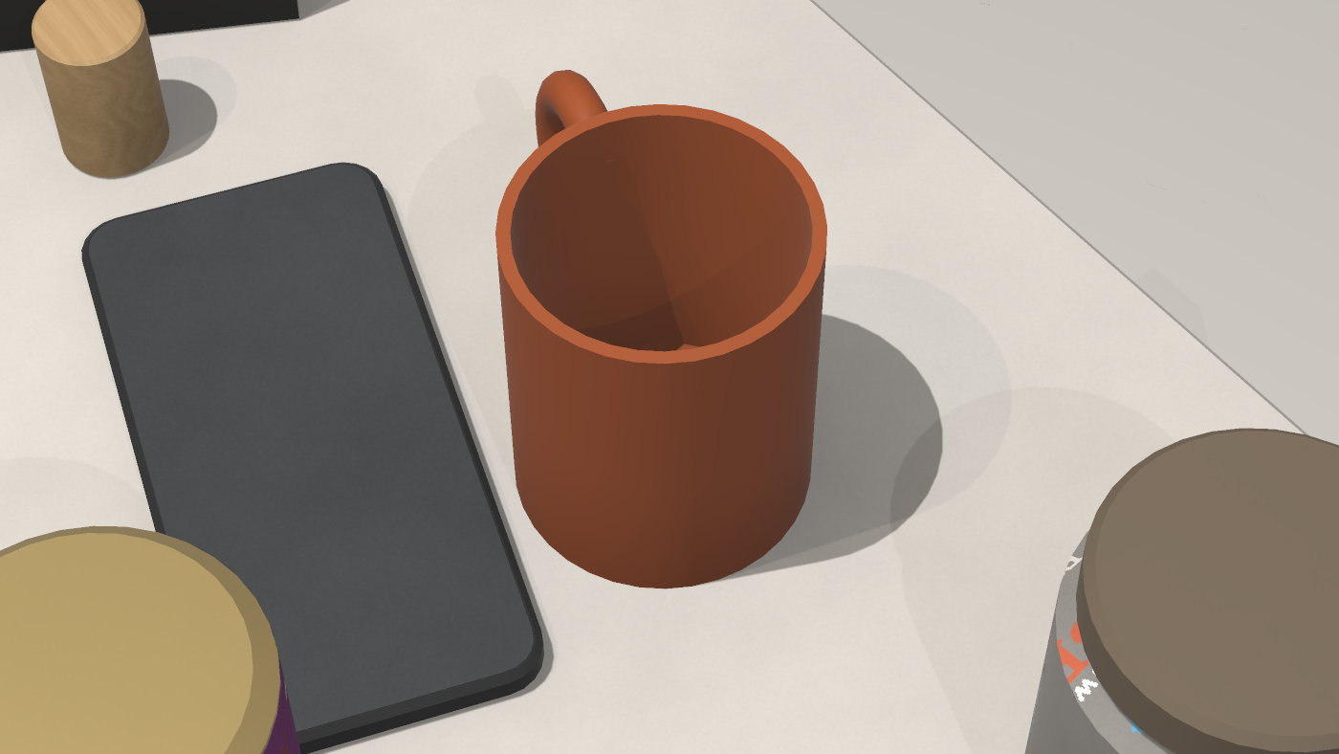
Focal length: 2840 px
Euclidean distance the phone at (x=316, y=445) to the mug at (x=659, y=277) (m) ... 0.086
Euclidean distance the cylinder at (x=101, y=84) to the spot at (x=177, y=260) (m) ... 0.045
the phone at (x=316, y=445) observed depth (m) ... 0.636
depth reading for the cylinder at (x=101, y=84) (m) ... 0.665
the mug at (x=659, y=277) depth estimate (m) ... 0.638
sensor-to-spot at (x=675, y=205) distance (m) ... 0.617
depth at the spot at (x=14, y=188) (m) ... 0.691
